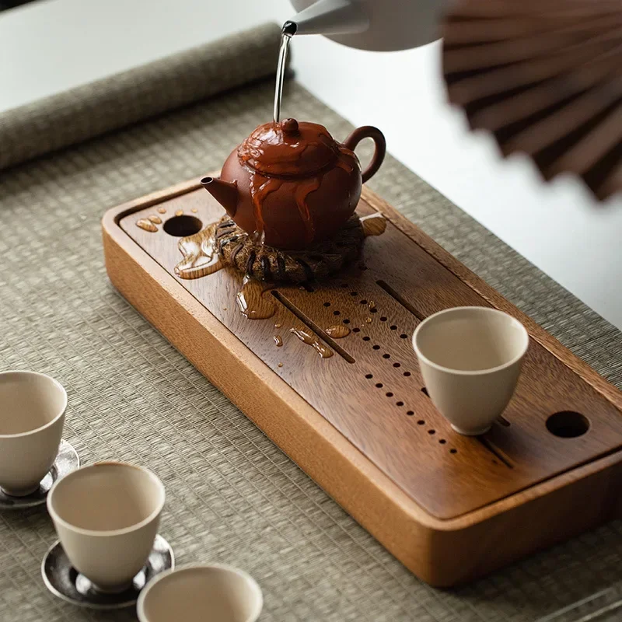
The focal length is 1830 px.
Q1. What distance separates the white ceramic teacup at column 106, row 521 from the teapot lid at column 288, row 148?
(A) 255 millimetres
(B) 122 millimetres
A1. (A) 255 millimetres

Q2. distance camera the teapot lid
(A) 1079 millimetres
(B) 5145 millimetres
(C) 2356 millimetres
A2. (A) 1079 millimetres

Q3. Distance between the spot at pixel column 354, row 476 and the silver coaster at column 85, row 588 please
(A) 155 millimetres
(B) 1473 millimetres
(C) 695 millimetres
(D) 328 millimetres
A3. (A) 155 millimetres

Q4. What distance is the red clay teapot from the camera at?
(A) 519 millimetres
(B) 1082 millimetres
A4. (B) 1082 millimetres

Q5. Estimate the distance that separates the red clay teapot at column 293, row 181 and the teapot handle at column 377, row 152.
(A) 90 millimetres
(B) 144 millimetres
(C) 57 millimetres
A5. (A) 90 millimetres

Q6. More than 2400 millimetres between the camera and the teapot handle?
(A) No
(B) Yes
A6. (A) No

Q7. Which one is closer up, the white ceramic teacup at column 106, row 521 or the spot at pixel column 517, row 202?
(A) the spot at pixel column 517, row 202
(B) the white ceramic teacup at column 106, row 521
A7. (B) the white ceramic teacup at column 106, row 521

